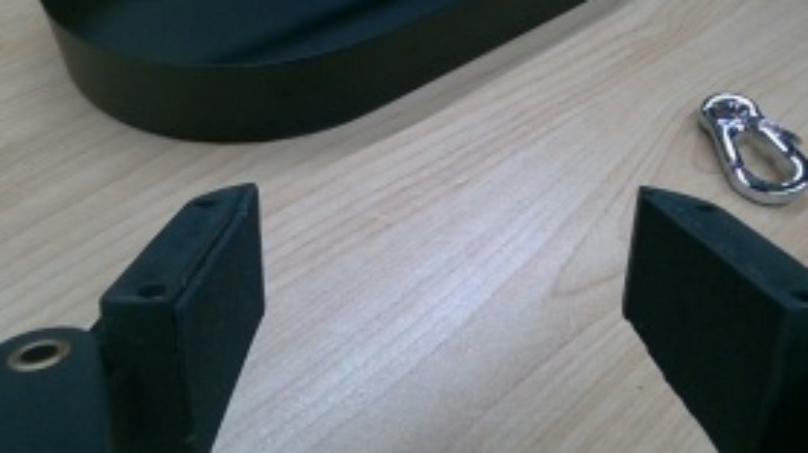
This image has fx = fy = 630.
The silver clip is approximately 2.2 centimeters in width.
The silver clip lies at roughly 21.3 centimeters from the camera.
